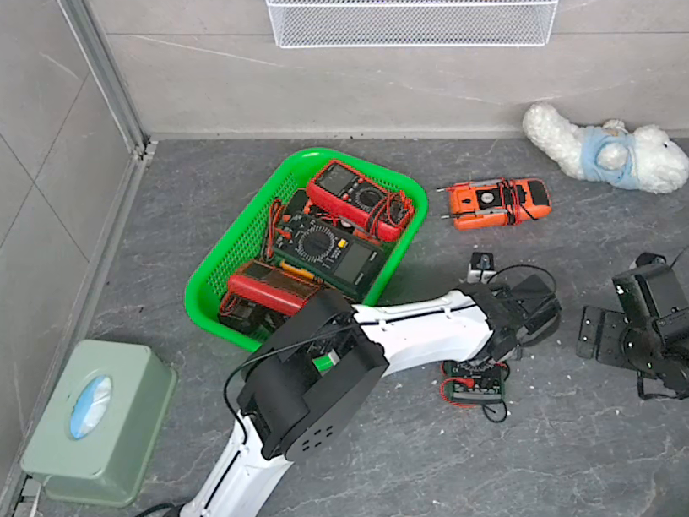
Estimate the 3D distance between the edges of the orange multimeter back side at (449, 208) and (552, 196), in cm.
18.4
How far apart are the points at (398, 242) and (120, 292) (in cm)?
47.0
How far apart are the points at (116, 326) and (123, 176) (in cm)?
37.3
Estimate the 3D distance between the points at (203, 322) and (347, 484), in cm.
29.7
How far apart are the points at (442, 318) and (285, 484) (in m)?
0.378
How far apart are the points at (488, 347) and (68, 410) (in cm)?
54.8
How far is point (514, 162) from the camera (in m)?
1.193
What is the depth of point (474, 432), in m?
0.864
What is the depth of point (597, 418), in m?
0.875
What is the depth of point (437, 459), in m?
0.841
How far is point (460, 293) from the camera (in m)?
0.687
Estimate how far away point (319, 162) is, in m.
1.050
